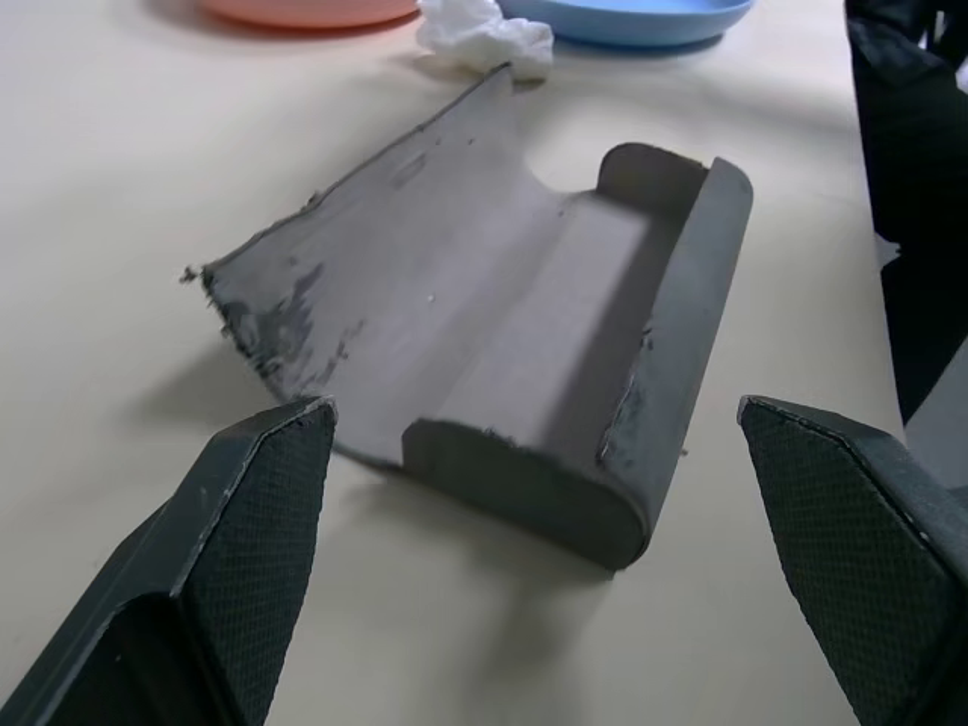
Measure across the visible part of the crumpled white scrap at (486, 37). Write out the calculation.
Physical span ≈ 7.5 cm
Edge pixels: (420, 26), (551, 48)
Apparent span = √((551 - 420)² + (48 - 26)²) = 133 px
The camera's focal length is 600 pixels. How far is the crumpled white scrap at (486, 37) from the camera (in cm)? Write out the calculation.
Distance = focal length × physical span / apparent span = 600 × 7.5 / 133 = 33.8 cm
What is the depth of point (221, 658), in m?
0.061
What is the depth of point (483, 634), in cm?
12.1
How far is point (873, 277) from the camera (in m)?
0.226
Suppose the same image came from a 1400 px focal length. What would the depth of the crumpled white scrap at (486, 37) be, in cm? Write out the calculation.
Distance = focal length × physical span / apparent span = 1400 × 7.5 / 133 = 78.9 cm
